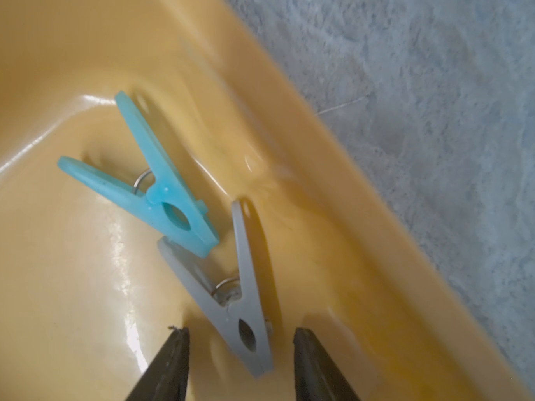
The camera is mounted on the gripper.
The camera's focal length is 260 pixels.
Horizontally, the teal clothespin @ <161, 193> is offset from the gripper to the left.
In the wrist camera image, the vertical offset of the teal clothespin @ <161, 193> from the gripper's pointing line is 4.8 cm up.
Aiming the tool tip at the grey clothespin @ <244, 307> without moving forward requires 0.0 cm to the right and 1.3 cm up.
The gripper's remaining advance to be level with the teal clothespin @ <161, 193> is 1.3 cm.
